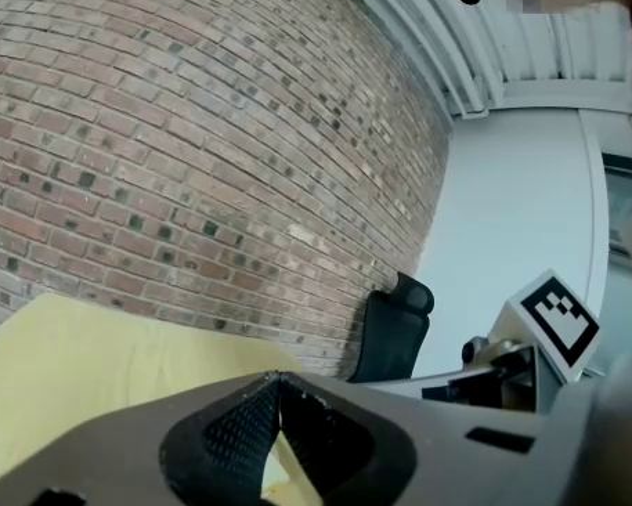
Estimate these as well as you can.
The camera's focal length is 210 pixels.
Q: Okay, how far behind the spot at pixel (125, 368) does the spot at pixel (191, 219) sit (centimetres)? Roughly is fine.
A: Approx. 35 cm.
Q: Tell me the depth offset from the spot at pixel (104, 303) to the spot at pixel (441, 115). [centimetres] Roughly is fine.
A: Approx. 108 cm.
Q: Which is farther out, the spot at pixel (246, 231) or the spot at pixel (133, 250)?
A: The spot at pixel (246, 231).
Q: How far from the camera would you say the spot at pixel (116, 115) is (centimetres)? Roughly is fine.
A: Approx. 37 cm.
